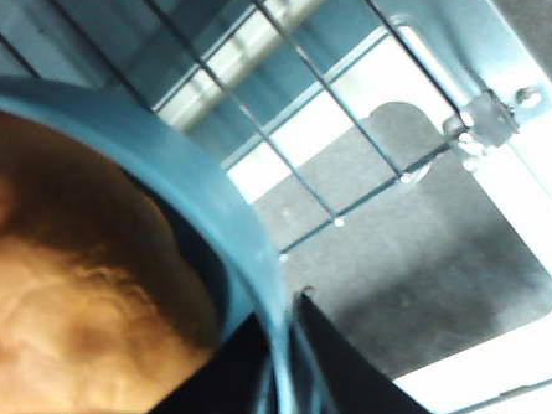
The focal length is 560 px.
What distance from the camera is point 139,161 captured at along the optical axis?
9.5cm

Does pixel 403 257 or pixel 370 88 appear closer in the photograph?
pixel 370 88

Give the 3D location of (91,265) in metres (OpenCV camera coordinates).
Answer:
(-0.038, 0.012, 0.116)

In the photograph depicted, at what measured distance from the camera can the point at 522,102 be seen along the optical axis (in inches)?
7.40

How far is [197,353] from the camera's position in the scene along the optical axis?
12.7 centimetres

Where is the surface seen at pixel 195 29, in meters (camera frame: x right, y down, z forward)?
(-0.032, -0.071, 0.222)

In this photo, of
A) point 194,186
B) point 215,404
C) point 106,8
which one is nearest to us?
point 215,404

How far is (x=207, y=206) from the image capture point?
10.4cm

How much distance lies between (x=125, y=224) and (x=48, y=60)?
0.544ft

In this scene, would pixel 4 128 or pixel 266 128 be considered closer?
pixel 4 128

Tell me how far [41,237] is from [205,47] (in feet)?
0.438

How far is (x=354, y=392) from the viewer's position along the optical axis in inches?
3.42

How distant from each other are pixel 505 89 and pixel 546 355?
116mm

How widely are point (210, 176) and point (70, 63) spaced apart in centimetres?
16.7

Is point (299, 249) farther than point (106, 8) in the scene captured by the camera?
Yes

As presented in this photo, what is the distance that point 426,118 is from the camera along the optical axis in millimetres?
209

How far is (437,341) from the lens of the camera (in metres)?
0.251

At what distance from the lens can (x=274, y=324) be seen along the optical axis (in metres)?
0.107

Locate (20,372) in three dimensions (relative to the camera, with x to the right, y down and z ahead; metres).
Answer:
(-0.051, 0.033, 0.115)

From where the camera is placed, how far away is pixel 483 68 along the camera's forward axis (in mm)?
187

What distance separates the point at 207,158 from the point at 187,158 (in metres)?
0.012

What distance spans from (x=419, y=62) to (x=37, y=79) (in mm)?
126

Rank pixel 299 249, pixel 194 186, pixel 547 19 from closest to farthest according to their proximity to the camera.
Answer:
pixel 194 186 → pixel 547 19 → pixel 299 249
